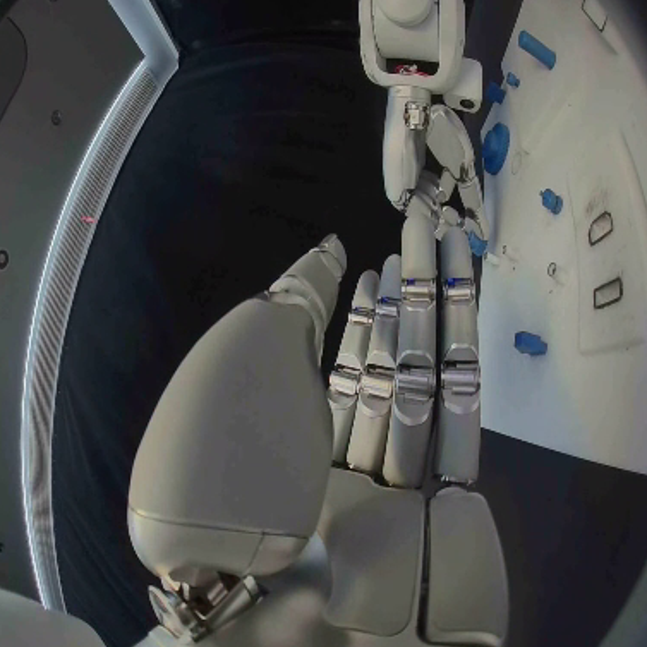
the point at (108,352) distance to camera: 0.654 metres
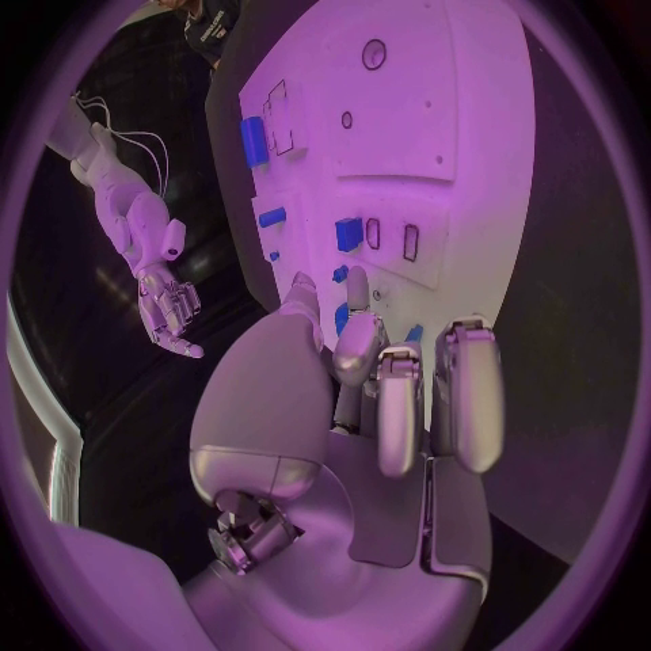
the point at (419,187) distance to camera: 0.112 metres
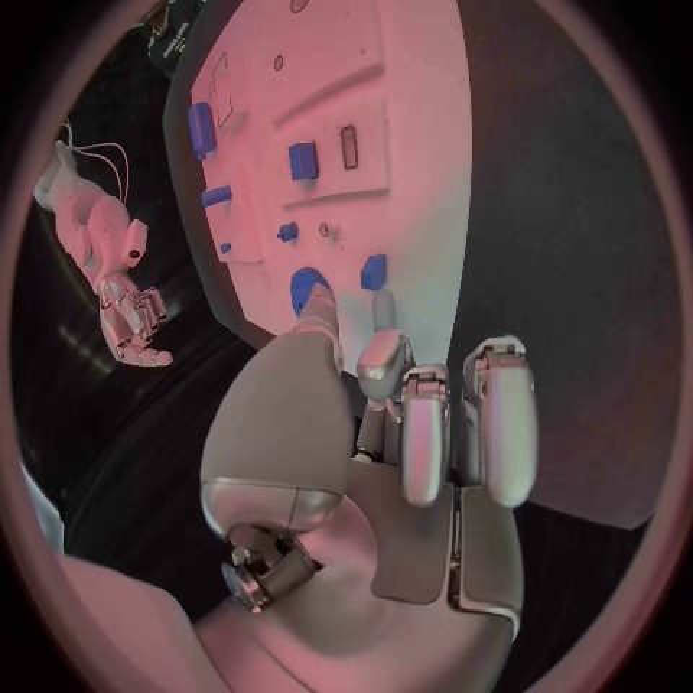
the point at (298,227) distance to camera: 0.183 metres
